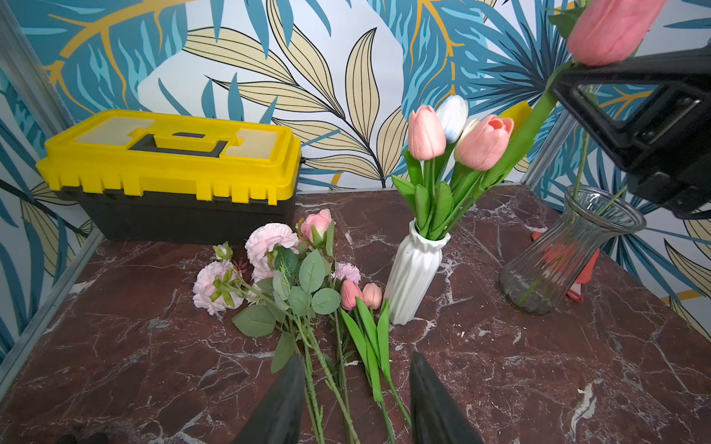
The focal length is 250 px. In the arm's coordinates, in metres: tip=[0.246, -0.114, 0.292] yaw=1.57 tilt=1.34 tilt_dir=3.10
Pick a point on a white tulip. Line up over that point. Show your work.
White tulip: pixel (453, 111)
Where the gripper would land: below the picture
Gap right in the picture ≈ 0.090 m
Gap up in the picture ≈ 0.207 m
Picture right, in the arm's axes = (cos(yaw), sin(yaw)) = (cos(1.57), sin(1.57)) = (0.001, 1.000)
Picture up, in the arm's axes = (-sin(yaw), cos(yaw)) = (-1.000, 0.001)
Move = gap right × picture right + gap up × picture up = 0.090 × (0.001, 1.000) + 0.207 × (-1.000, 0.001) = (-0.207, 0.090) m
Target = tip + move = (0.246, -0.114) + (-0.207, 0.090) = (0.039, -0.024) m
Length of the move = √((-0.207)² + 0.090²) = 0.226 m
Lined up already (within 0.02 m)? 0.226 ≥ 0.02, so no
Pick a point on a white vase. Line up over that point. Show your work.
White vase: pixel (418, 258)
Where the gripper would land: below the picture
Gap right in the picture ≈ 0.107 m
Gap up in the picture ≈ 0.180 m
Picture right, in the arm's axes = (cos(yaw), sin(yaw)) = (cos(1.57), sin(1.57)) = (0.001, 1.000)
Picture up, in the arm's axes = (-sin(yaw), cos(yaw)) = (-1.000, 0.001)
Move = gap right × picture right + gap up × picture up = 0.107 × (0.001, 1.000) + 0.180 × (-1.000, 0.001) = (-0.180, 0.107) m
Target = tip + move = (0.246, -0.114) + (-0.180, 0.107) = (0.066, -0.007) m
Length of the move = √((-0.180)² + 0.107²) = 0.209 m
Lined up already (within 0.02 m)? 0.209 ≥ 0.02, so no
